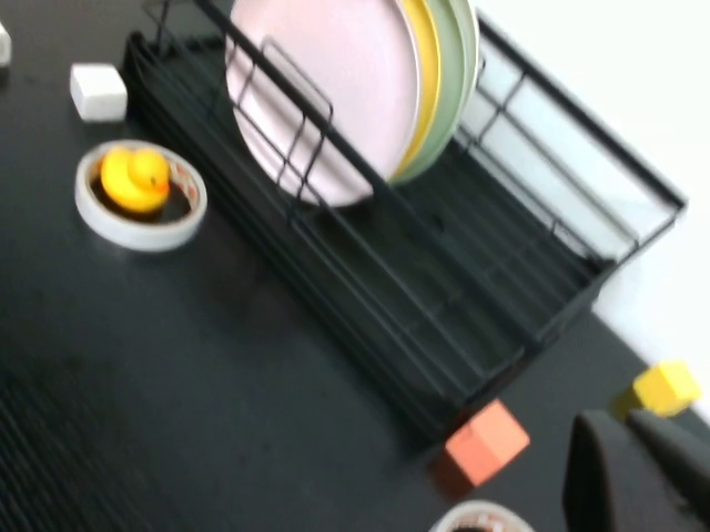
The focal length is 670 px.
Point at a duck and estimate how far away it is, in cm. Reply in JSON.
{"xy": [134, 174], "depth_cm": 48.8}
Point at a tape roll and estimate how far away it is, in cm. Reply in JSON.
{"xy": [134, 235], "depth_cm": 47.7}
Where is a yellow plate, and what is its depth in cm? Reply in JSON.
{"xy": [429, 85], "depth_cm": 49.4}
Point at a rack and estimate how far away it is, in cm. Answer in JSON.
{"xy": [486, 255], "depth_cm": 64.3}
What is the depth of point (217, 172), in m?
0.549
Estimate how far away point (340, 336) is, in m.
0.515
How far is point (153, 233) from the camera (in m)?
0.480
